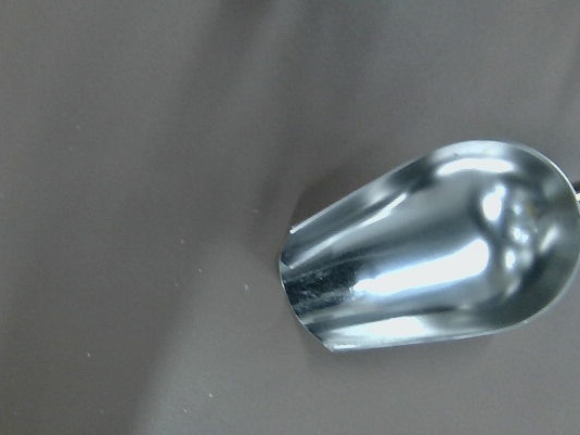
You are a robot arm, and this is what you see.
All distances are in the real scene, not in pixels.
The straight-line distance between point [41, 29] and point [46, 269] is 128 millimetres.
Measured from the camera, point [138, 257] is 268 millimetres away.
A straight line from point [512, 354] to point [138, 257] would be 218 millimetres long.
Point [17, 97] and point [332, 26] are 173 millimetres apart.
